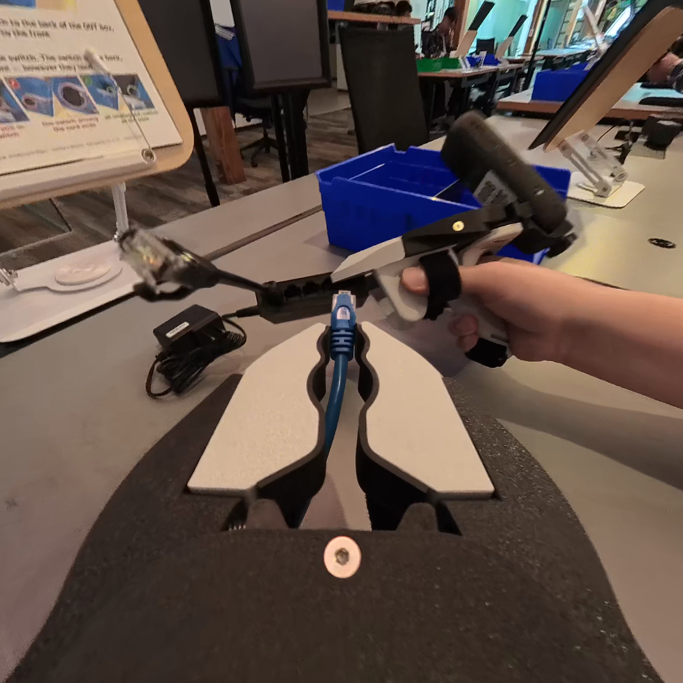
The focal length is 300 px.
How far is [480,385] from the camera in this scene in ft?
0.898

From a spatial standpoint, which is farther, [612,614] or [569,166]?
[569,166]

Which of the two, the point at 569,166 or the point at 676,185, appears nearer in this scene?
the point at 676,185

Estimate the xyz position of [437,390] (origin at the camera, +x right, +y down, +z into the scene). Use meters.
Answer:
(0.029, 0.015, 0.090)

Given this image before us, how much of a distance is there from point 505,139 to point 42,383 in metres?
1.467

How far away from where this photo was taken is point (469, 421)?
79mm

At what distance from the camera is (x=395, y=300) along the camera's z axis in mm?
216

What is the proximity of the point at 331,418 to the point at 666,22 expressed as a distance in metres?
0.926

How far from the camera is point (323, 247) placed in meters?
0.473

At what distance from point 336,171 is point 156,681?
49.0 cm

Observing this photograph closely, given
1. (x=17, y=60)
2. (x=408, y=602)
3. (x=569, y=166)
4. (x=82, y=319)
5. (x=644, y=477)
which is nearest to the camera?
(x=408, y=602)

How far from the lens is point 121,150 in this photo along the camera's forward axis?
1.044ft

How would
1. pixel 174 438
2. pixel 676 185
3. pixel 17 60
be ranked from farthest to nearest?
pixel 676 185
pixel 17 60
pixel 174 438

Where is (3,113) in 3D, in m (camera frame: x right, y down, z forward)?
(-0.286, -0.192, 0.263)

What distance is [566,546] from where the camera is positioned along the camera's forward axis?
5.4 centimetres

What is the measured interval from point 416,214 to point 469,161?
0.382ft

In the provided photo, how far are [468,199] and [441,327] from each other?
28.2 centimetres

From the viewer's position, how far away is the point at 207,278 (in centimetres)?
10.1

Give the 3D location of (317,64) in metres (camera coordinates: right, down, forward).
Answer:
(-0.063, -0.747, 0.828)

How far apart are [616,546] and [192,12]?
1.287 metres

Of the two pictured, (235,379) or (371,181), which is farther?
(371,181)

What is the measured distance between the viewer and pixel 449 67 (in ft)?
12.001

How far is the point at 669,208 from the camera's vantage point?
2.108 ft
